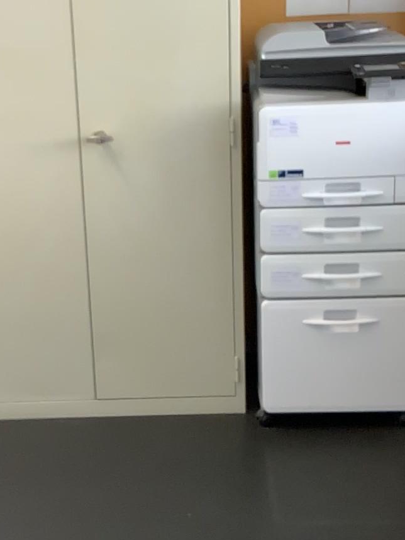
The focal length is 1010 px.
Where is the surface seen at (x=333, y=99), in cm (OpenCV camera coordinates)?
(39, -51, 302)

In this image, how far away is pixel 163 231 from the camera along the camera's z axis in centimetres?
319

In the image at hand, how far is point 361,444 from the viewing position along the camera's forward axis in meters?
3.20

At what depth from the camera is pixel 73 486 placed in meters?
2.98

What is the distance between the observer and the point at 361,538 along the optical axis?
2.71 m

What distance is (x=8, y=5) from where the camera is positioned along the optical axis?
2941 millimetres

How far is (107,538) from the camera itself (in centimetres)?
272

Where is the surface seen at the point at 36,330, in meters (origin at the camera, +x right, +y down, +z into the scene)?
(-0.54, 0.20, 3.29)

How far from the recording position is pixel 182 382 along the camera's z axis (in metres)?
3.38

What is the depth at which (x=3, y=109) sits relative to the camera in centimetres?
305

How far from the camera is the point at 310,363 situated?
10.6 feet

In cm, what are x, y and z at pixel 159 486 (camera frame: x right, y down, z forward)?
(-13, 63, 298)
